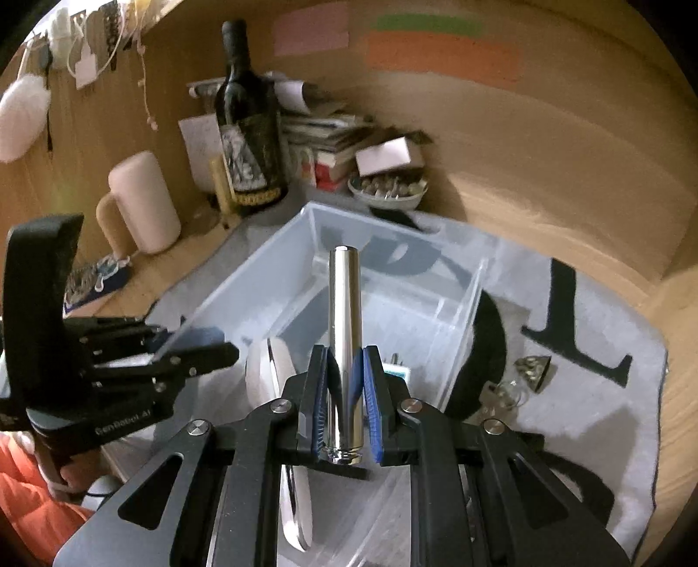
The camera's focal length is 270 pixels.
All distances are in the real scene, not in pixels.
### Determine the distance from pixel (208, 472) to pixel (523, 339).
Just about 0.263m.

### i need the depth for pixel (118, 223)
It's roughly 0.292m from the lens.

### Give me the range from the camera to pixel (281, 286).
About 0.241m.

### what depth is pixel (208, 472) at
0.055m.

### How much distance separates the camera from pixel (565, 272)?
About 0.257m.

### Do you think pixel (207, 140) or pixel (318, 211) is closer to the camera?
Pixel (318, 211) is closer.

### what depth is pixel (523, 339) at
The camera is 0.212m from pixel (523, 339).

